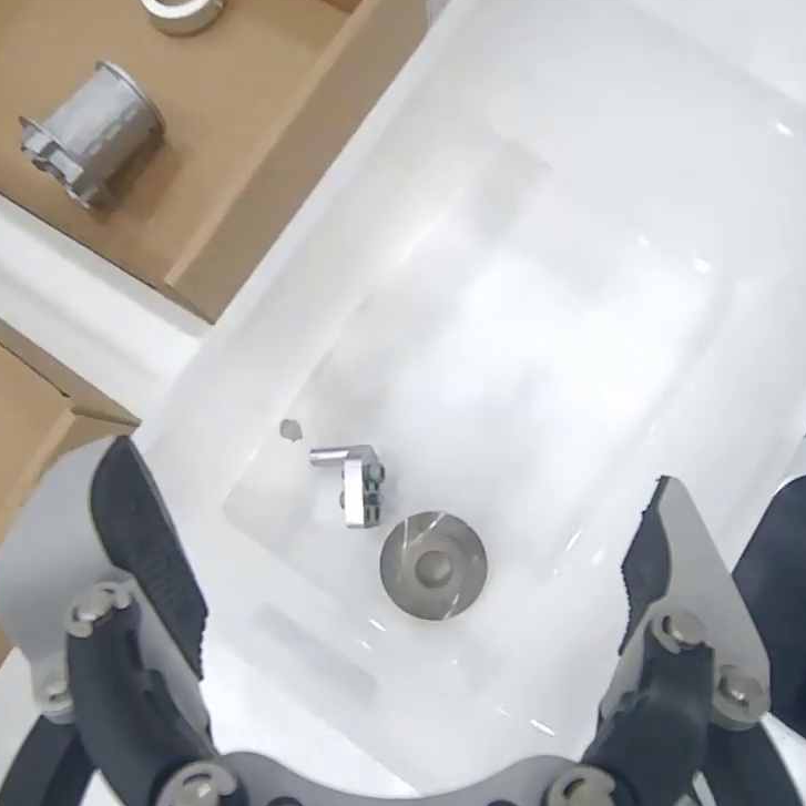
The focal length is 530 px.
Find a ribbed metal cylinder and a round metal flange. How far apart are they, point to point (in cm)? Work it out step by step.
Ribbed metal cylinder: at (93, 133), depth ≈ 25.7 cm
Round metal flange: at (434, 567), depth ≈ 27.0 cm
Difference in the image plane ≈ 27.6 cm
Depth difference = 27.0 - 25.7 = 1.3 cm
Distance = √(difference in the image plane² + depth difference²) = √(27.6² + 1.3²) = 27.6 cm
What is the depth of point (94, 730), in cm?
7.0
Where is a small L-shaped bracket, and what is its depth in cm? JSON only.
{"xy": [356, 488], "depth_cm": 26.5}
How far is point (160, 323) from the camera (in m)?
0.295
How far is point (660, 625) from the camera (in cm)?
8.4
